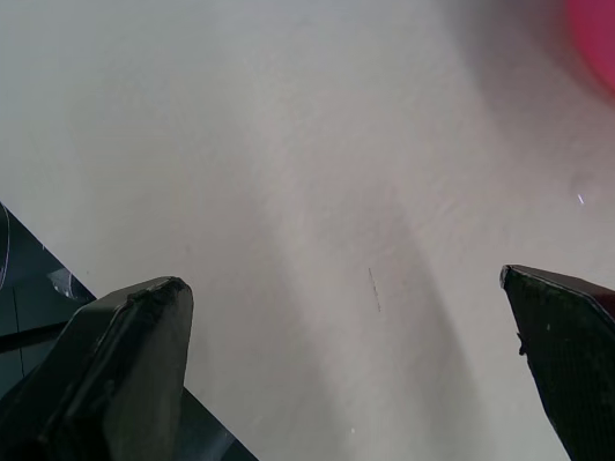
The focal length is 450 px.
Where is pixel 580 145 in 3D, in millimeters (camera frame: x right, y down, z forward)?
(101, -32, 164)

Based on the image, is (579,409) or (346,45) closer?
(579,409)

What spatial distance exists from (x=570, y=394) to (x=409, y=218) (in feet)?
0.308

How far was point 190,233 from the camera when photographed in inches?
6.58

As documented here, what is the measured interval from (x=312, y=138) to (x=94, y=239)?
3.56 inches

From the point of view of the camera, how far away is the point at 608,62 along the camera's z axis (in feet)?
0.534

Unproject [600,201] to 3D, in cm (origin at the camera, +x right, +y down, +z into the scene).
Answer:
(10.4, -1.0, 15.8)

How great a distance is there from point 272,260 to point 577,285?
0.103 meters

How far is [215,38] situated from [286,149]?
0.061 metres

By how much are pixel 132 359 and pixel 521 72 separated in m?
0.173

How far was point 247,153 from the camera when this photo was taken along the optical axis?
177 millimetres

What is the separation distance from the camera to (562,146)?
16.5cm

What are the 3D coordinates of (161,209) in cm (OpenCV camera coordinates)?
(-5.5, -0.8, 17.1)

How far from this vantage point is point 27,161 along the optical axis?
18.3 cm

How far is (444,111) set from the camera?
0.568 ft

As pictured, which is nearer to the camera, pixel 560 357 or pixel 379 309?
pixel 560 357

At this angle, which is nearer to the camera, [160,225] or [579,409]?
[579,409]

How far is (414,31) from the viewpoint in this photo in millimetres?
184

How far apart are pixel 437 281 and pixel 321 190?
53mm

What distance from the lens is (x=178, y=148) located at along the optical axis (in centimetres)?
18.0

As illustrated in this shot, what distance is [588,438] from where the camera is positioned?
69 mm
